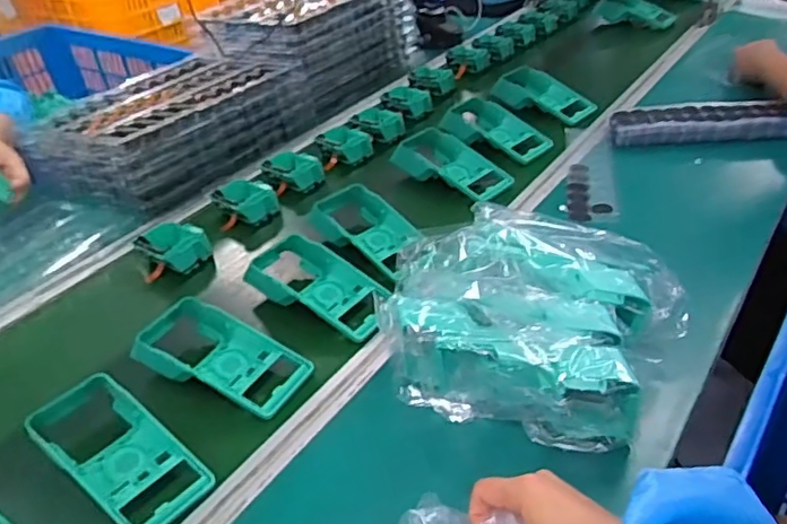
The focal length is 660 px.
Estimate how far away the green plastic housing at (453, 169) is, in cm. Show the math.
Edge pixels: (405, 139), (496, 199)
Actual span ≈ 16.5 cm
Span in pixels = √((496 - 405)² + (199 - 139)²) = 109 px
Depth = focal length · actual span / span in pixels = 660 · 16.5 / 109 = 99.9 cm
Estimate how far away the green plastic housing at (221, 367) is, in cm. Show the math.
Edge pixels: (152, 323), (295, 394)
Actual span ≈ 16.7 cm
Span in pixels = √((295 - 152)² + (394 - 323)²) = 160 px
Depth = focal length · actual span / span in pixels = 660 · 16.7 / 160 = 68.9 cm
